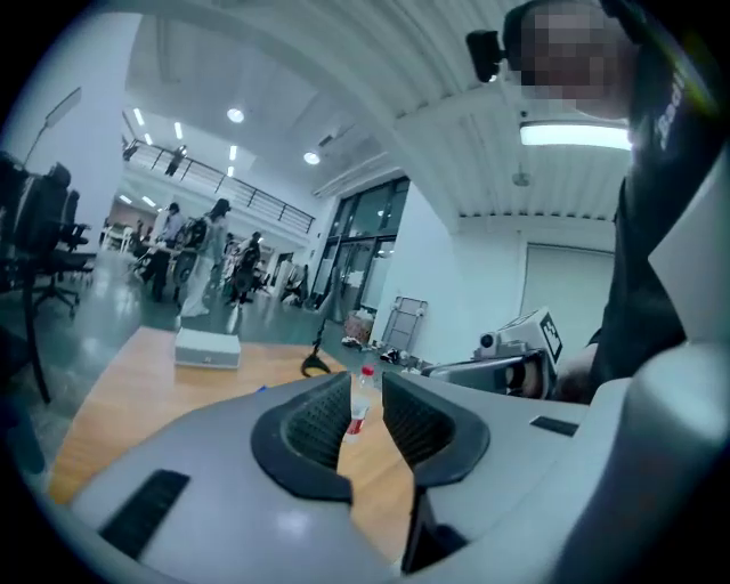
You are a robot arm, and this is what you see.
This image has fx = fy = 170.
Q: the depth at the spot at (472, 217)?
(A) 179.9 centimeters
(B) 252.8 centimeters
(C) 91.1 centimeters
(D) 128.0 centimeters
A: B
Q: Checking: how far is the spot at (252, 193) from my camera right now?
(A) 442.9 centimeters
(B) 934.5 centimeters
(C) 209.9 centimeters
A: A
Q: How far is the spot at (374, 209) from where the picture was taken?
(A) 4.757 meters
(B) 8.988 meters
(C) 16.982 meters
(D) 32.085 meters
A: A
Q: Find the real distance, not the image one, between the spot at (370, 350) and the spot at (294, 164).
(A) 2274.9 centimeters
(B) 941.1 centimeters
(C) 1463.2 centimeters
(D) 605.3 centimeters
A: D
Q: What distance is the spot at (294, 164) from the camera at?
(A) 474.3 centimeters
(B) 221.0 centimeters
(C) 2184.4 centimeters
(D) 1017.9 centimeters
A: A
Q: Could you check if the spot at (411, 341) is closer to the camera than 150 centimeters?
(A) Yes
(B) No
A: B
